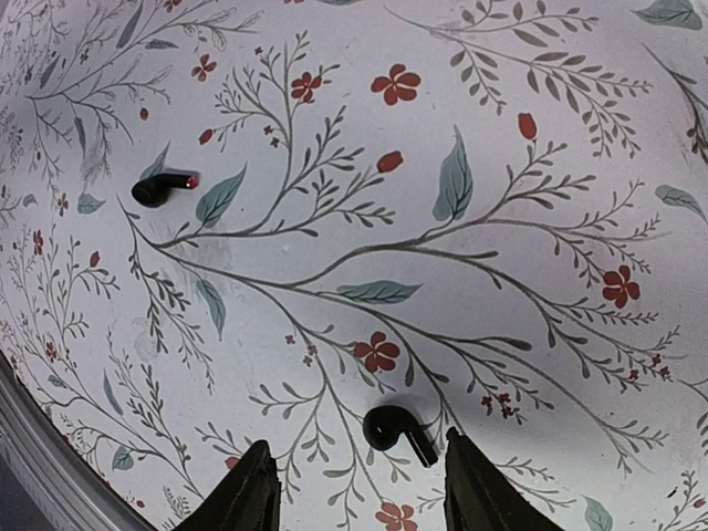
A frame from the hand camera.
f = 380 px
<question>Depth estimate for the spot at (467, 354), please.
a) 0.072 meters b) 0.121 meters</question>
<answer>b) 0.121 meters</answer>
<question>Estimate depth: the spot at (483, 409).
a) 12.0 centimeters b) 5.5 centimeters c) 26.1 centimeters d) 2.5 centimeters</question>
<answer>a) 12.0 centimeters</answer>
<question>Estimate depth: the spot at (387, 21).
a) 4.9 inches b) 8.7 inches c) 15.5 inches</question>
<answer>a) 4.9 inches</answer>
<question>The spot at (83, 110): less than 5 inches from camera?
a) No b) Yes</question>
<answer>a) No</answer>
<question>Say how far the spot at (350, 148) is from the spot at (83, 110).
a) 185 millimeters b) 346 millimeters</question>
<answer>a) 185 millimeters</answer>
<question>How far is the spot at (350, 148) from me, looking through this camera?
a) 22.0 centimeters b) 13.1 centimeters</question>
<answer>b) 13.1 centimeters</answer>
